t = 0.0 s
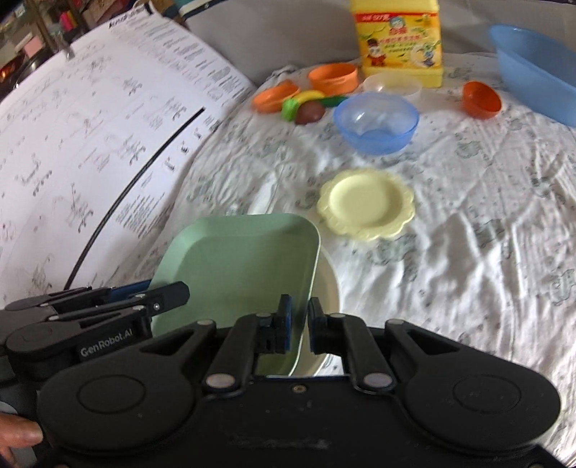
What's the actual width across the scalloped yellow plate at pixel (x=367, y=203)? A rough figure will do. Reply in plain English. I'd estimate 99 mm.
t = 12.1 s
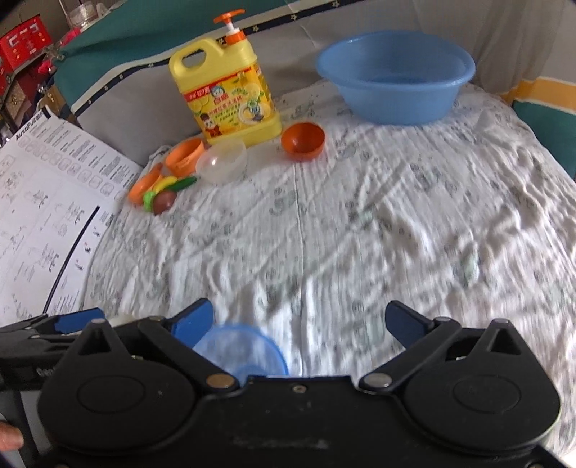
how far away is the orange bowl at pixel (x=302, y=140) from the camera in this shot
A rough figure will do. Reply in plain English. The camera is 396 mm from the orange bowl at pixel (x=302, y=140).
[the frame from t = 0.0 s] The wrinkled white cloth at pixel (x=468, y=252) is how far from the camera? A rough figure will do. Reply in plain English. Roughly 202 mm.
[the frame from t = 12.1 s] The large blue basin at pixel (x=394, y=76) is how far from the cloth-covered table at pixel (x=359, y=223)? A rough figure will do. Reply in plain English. It's about 393 mm.
